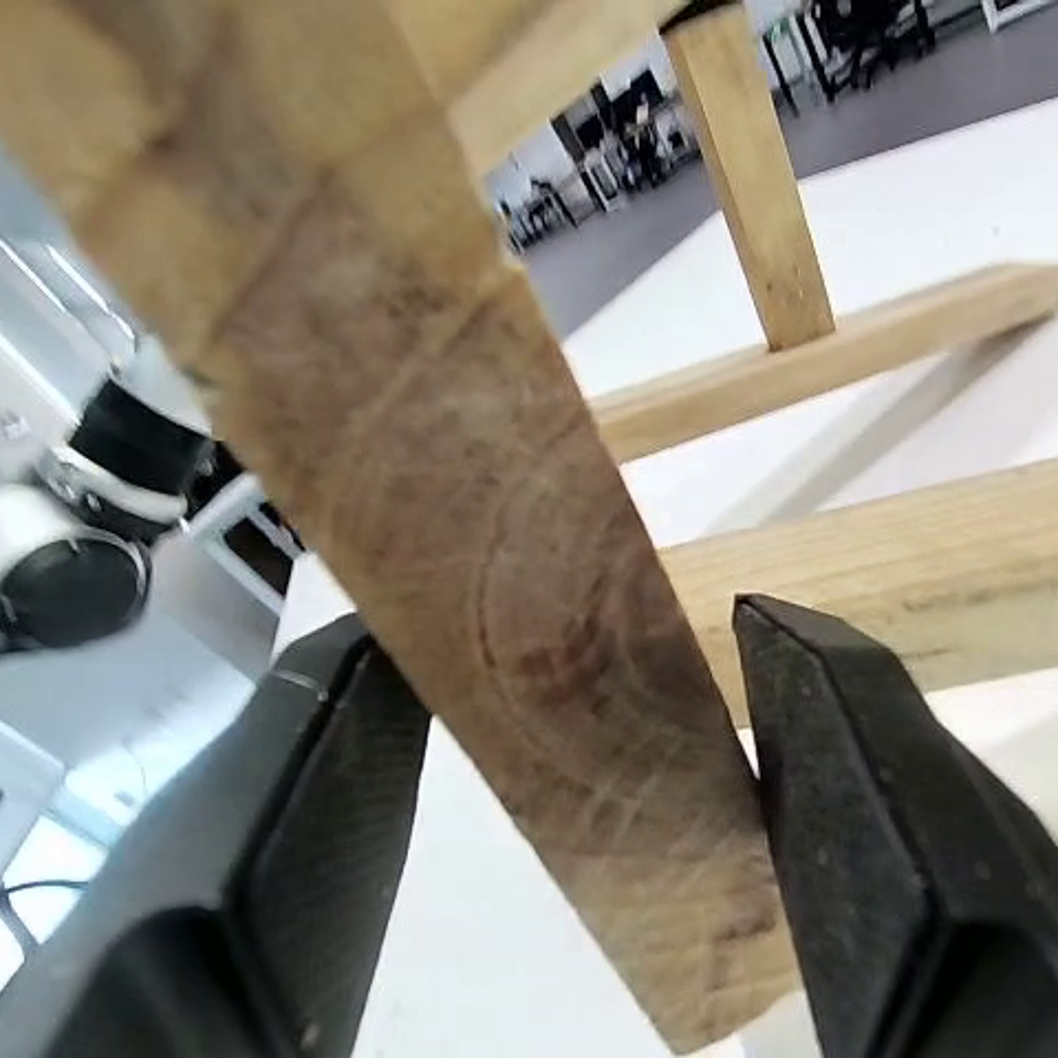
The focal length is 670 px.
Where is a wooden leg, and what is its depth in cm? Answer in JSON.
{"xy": [724, 89], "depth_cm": 23.2}
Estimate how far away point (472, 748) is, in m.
0.078
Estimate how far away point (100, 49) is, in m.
0.055
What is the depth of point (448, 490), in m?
0.068
